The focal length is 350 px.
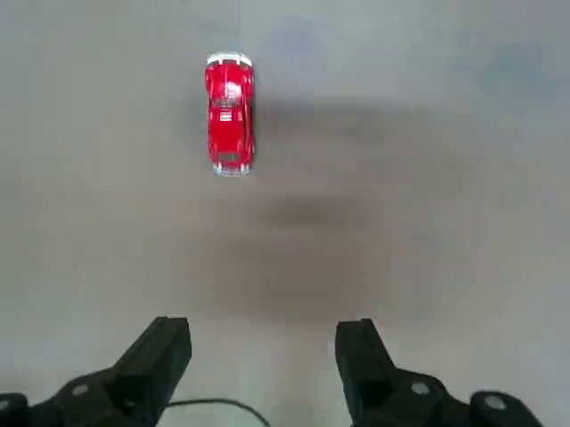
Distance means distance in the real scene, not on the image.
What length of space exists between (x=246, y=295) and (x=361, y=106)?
0.265 metres

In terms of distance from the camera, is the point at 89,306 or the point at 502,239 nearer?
the point at 502,239

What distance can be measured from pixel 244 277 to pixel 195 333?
119 millimetres

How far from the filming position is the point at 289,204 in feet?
1.269

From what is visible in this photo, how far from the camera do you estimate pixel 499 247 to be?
0.393m

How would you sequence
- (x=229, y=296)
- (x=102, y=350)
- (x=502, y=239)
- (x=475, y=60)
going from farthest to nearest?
(x=102, y=350) → (x=229, y=296) → (x=502, y=239) → (x=475, y=60)

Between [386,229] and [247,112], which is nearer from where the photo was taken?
[247,112]

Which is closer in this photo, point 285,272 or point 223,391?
point 285,272

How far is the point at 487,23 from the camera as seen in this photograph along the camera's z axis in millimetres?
305

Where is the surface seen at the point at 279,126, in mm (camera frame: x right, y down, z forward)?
(-9, -93, 353)

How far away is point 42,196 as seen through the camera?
1.314ft

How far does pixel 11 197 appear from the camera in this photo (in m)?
0.403

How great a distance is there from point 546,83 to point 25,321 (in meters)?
0.690

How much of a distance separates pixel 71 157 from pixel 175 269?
0.564 ft

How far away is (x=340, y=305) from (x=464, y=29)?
0.324 m

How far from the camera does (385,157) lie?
1.179 feet

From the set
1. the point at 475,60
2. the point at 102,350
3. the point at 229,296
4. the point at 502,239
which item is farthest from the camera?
the point at 102,350

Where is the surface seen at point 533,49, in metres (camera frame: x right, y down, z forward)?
(0.224, -0.153, 0.312)

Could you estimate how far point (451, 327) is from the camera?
1.452 ft

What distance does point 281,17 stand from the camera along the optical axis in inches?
12.32

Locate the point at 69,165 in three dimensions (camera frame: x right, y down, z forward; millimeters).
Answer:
(-245, -59, 383)

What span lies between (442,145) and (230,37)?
23.4 cm

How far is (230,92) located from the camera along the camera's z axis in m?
0.316
